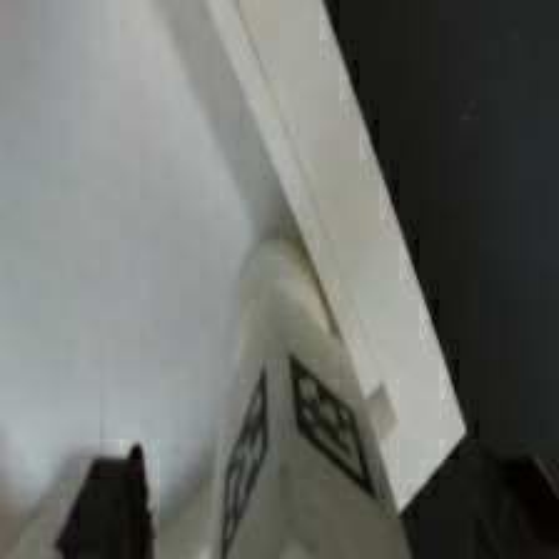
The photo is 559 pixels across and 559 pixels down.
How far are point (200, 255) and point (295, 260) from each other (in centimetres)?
3.6

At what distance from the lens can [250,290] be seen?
0.139m

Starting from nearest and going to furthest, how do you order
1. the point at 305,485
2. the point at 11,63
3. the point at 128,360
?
1. the point at 305,485
2. the point at 11,63
3. the point at 128,360

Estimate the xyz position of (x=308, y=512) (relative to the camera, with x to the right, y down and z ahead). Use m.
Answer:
(0.004, 0.022, 0.066)

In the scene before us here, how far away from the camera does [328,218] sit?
4.90 inches

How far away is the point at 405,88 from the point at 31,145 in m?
0.134

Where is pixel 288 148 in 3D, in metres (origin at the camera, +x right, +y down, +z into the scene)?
(0.001, -0.021, 0.119)

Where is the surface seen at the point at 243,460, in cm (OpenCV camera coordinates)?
(-0.9, 2.4, 8.9)

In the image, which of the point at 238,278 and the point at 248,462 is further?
the point at 238,278

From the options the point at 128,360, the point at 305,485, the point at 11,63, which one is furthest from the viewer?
the point at 128,360

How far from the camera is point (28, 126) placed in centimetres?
13.4

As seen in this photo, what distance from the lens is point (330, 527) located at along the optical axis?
67 millimetres

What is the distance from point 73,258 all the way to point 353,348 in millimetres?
102

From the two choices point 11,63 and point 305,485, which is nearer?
point 305,485

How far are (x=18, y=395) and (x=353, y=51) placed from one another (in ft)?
0.481

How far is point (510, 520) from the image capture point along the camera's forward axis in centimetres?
7.4

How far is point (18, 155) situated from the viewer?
135mm

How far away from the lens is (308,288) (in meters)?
0.134

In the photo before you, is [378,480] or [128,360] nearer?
[378,480]

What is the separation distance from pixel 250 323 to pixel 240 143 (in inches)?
1.61

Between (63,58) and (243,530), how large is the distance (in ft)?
0.358

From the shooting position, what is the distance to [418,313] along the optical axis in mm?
135

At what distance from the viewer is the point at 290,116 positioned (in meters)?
0.117
